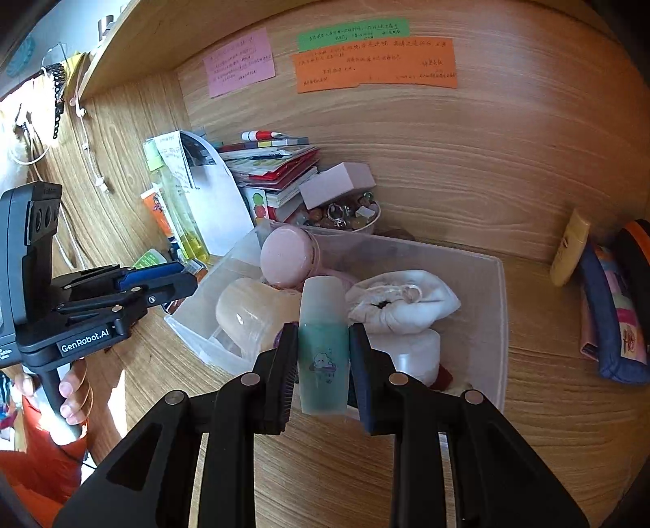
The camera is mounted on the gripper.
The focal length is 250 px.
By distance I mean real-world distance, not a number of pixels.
> Give me the direct distance from the spot at pixel (378, 306) to the spot at pixel (166, 90). Answer in a sentence.
From the spot at pixel (378, 306) to the spot at pixel (166, 90) it is 20.2 inches.
> what is distance of the spot at pixel (189, 121) to the camera
Answer in a sentence.
From where the picture was taken, the spot at pixel (189, 121) is about 15.2 inches away.
> Along the viewing direction, how far away is the spot at pixel (166, 90)? Answer in a sentence.
Along the camera's viewing axis, the spot at pixel (166, 90) is 12.4 inches out.
> Depth estimate for the spot at pixel (533, 252), please. Answer in a sentence.
Looking through the camera, the spot at pixel (533, 252) is about 10.2 inches away.
> I want to know how far the spot at pixel (189, 121) is from the spot at pixel (170, 156). Answer in a sentence.
The real-world distance between the spot at pixel (189, 121) and the spot at pixel (170, 156) is approximately 8.9 inches.
> Depth reading at the spot at pixel (316, 166)? Answer in a sentence.
The camera is separated from the spot at pixel (316, 166) by 13.8 inches.
